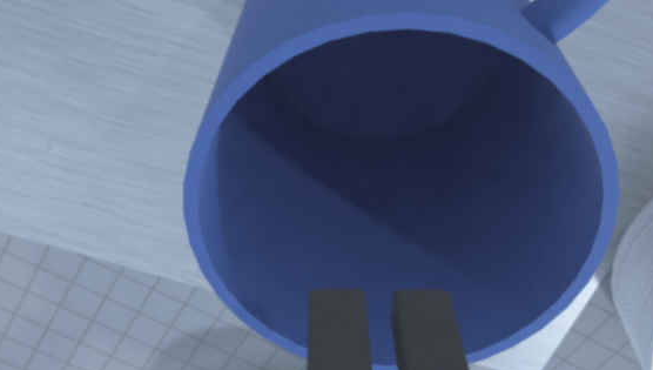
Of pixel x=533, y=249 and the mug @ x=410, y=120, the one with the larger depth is the mug @ x=410, y=120.
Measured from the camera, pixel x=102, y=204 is 12 inches away.
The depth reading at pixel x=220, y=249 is 7 inches.
